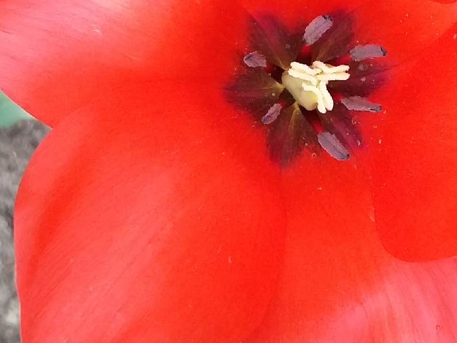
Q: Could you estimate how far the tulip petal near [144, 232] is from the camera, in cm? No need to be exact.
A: Approx. 19 cm.
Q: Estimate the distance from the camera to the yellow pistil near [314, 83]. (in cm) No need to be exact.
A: Approx. 21 cm.
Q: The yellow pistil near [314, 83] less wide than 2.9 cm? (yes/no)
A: Yes.
